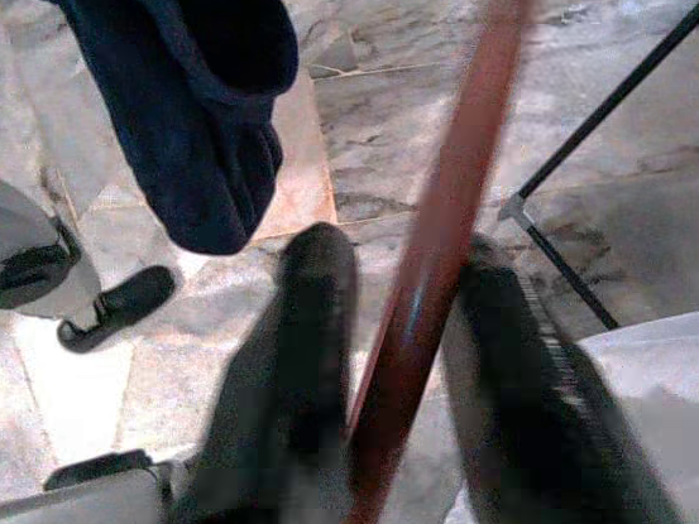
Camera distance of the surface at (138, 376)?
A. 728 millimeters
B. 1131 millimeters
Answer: A. 728 millimeters
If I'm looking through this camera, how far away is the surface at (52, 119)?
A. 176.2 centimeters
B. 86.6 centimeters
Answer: B. 86.6 centimeters
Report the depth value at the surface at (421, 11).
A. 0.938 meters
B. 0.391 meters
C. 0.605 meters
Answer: A. 0.938 meters
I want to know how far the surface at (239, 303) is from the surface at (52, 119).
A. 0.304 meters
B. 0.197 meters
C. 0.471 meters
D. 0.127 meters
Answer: C. 0.471 meters
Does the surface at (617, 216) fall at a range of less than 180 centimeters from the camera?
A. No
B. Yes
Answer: B. Yes
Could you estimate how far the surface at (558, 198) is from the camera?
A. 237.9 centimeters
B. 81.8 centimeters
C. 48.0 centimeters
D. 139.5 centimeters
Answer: B. 81.8 centimeters
